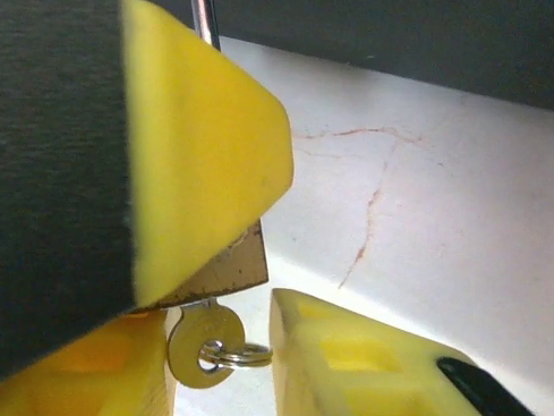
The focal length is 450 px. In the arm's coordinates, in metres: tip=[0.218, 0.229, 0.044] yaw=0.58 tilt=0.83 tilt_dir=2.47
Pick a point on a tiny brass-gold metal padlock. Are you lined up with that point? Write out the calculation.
Tiny brass-gold metal padlock: at (229, 276)
Going straight down, the gripper lands at: (227, 309)
Gap right in the image ≈ 0.007 m
Gap up in the image ≈ 0.006 m
Image right, in the arm's axes = (cos(yaw), sin(yaw)) = (cos(0.58), sin(0.58)) = (0.836, 0.548)
Image up, in the arm's axes = (-sin(yaw), cos(yaw)) = (-0.548, 0.836)
Move = gap right * image right + gap up * image up = 0.007 * (0.836, 0.548) + 0.006 * (-0.548, 0.836) = (0.003, 0.009) m
New position = tip + move = (0.218, 0.229) + (0.003, 0.009) = (0.221, 0.238) m
Length of the move = sqrt(0.003^2 + 0.009^2) = 0.009 m
Lined up (within 0.02 m)? 0.009 < 0.02, so yes
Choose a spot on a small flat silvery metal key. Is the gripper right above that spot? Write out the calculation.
Small flat silvery metal key: at (187, 350)
Going straight down, the gripper lands at: (227, 309)
Gap right in the image ≈ -0.002 m
Gap up in the image ≈ -0.007 m
Image right, in the arm's axes = (cos(yaw), sin(yaw)) = (cos(0.58), sin(0.58)) = (0.836, 0.548)
Image up, in the arm's axes = (-sin(yaw), cos(yaw)) = (-0.548, 0.836)
Move = gap right * image right + gap up * image up = -0.002 * (0.836, 0.548) + (-0.007) * (-0.548, 0.836) = (0.002, -0.007) m
New position = tip + move = (0.218, 0.229) + (0.002, -0.007) = (0.220, 0.222) m
Length of the move = sqrt(0.002^2 + (-0.007)^2) = 0.007 m
Lined up (within 0.02 m)? 0.007 < 0.02, so yes
